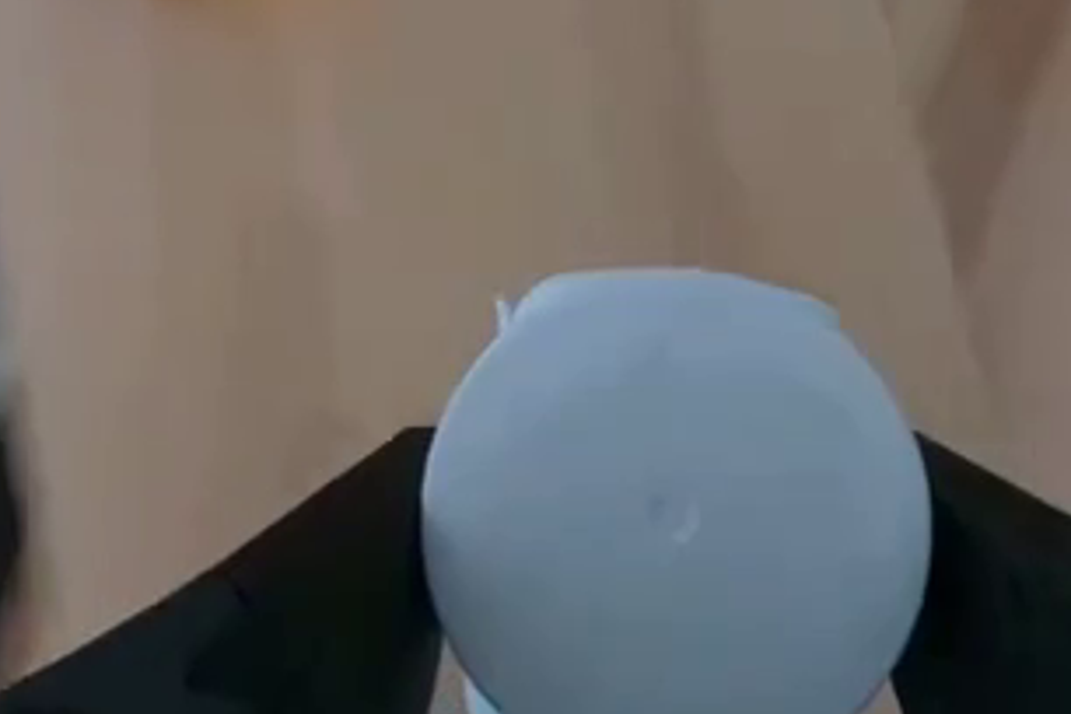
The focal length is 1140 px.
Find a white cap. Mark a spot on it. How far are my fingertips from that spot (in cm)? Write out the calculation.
Where the fingertips would meet: at (672, 495), depth ~ 11.0 cm
White cap: at (673, 491), depth ~ 8.2 cm
Ahead = object depth - fingertip depth = 8.2 - 11.0 = -2.8 cm
Right of the fingertips ~ -0.2 cm
Down from the fingertips ~ -0.5 cm
Total distance = sqrt(ahead**2 + right**2 + down**2) = sqrt((-2.8)**2 + (-0.2)**2 + (-0.5)**2) = 2.9 cm
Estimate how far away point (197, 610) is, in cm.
6.9
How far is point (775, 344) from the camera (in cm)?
8.5
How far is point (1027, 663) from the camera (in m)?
0.076
